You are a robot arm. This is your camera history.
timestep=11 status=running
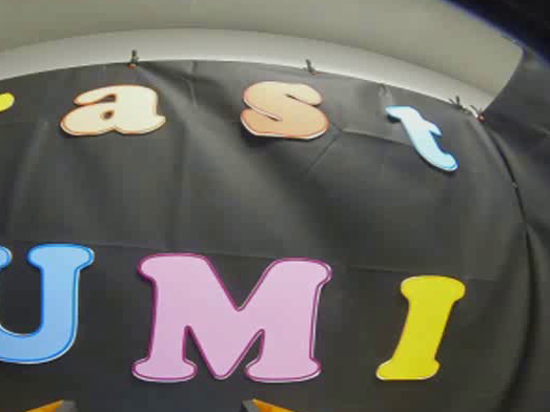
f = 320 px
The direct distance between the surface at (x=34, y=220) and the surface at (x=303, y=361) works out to sixty centimetres.
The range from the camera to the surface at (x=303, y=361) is fifty-four centimetres.
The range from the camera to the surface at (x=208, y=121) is sixty-one centimetres.
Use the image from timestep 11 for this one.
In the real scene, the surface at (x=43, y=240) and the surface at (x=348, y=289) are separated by fifty-nine centimetres, point to point.
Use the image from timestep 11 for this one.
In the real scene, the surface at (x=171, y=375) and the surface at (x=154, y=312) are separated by fourteen centimetres, point to point.
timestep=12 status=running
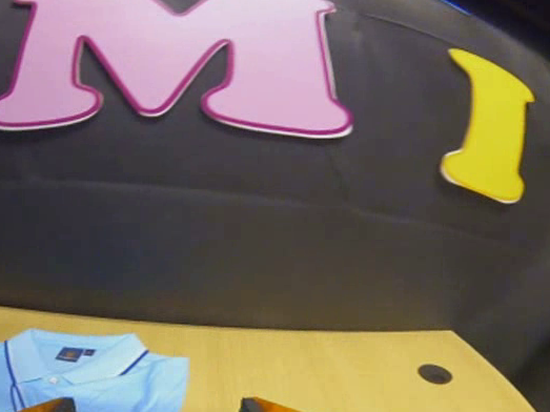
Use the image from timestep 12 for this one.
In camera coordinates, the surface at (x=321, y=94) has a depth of thirty-one centimetres.
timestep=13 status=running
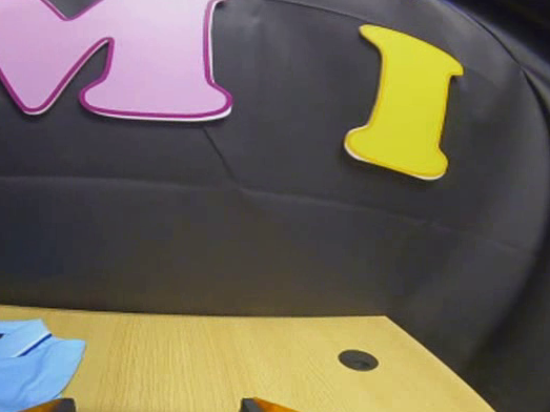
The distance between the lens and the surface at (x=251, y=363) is thirty-three centimetres.
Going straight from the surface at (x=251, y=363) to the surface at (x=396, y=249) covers thirty-one centimetres.
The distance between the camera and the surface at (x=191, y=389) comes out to twenty-five centimetres.
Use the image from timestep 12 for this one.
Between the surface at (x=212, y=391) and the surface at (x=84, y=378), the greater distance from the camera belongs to the surface at (x=212, y=391).
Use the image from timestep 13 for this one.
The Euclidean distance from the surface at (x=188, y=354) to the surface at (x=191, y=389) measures seven centimetres.
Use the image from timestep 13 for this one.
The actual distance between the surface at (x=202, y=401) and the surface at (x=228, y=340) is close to thirteen centimetres.
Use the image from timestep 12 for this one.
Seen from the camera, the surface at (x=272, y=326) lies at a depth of forty-four centimetres.
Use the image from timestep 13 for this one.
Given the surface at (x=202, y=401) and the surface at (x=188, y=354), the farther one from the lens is the surface at (x=188, y=354).
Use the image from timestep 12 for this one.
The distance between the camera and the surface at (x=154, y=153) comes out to thirty centimetres.
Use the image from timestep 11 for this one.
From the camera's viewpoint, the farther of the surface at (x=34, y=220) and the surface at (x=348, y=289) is the surface at (x=348, y=289).
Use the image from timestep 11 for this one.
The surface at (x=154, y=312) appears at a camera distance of forty-eight centimetres.
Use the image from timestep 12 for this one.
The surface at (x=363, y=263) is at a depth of forty-two centimetres.
